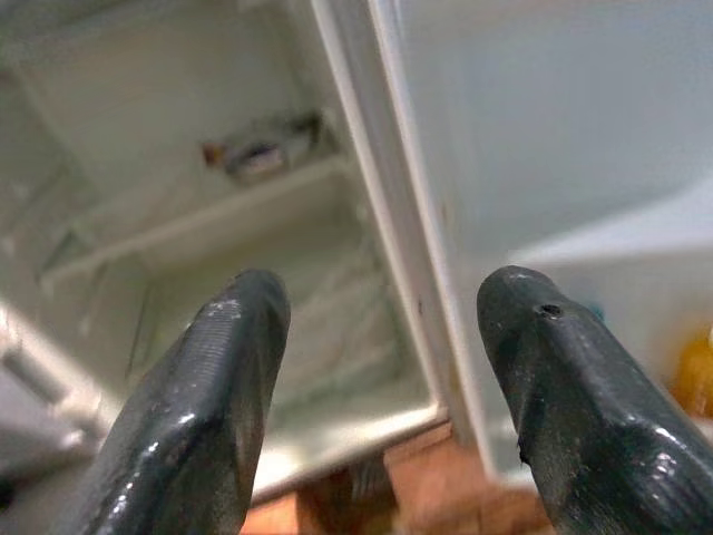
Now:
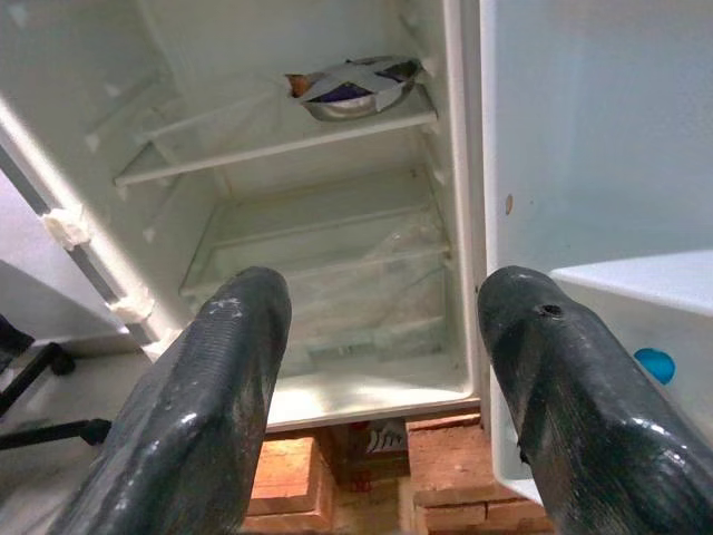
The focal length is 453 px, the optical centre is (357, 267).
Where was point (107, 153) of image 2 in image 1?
[25, 251]
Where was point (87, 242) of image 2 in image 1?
[17, 348]
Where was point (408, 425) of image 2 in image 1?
[385, 458]
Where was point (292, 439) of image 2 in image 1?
[275, 503]
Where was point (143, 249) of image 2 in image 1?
[79, 341]
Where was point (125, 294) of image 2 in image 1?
[68, 393]
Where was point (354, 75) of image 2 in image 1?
[263, 134]
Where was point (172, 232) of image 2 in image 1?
[107, 319]
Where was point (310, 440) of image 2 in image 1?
[293, 499]
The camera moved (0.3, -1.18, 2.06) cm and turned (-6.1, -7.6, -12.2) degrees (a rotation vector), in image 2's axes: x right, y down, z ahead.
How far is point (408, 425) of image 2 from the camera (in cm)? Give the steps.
Same point in image 1: (385, 458)
Lens distortion: small
Corrected for the turn = (385, 458) rotated by (6.1, 7.6, 12.2) degrees = (408, 413)
Parallax in y = 413 - 425 = -12 px
Pixels from centre = 413 - 267 = 146 px
Depth = (focal length · move down - pixels from centre · move ahead) / parallax = (453 · (-1.18) - 146 · 2.06) / (-12) = (-534.54 - 300.76) / (-12) = -835.3 / (-12) = 69.6 cm
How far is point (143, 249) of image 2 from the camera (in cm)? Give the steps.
Same point in image 1: (79, 341)
Lens distortion: small
Corrected for the turn = (79, 341) rotated by (6.1, 7.6, 12.2) degrees = (153, 239)
Parallax in x = 153 - 143 = 10 px
Pixels from centre = 153 - 357 = -204 px
Depth = (focal length · move right - pixels from centre · move ahead) / parallax = (453 · 0.3 - (-204) · 2.06) / 10 = (135.9 - (-420.24)) / 10 = 556.14 / 10 = 55.6 cm
